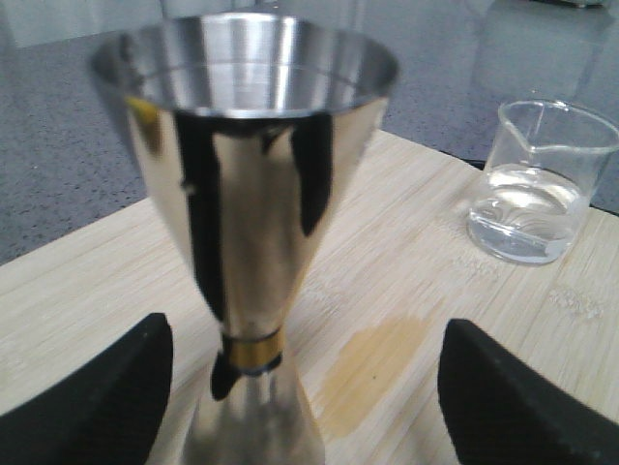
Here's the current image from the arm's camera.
Q1. Determine the physical width of the damp yellowish stain at (372, 368). (in millimetres) Leave out the unit.
A1. 21

Q2. Which of the damp yellowish stain at (372, 368) and the jigger at (254, 212) is at the greater distance from the camera?
A2. damp yellowish stain

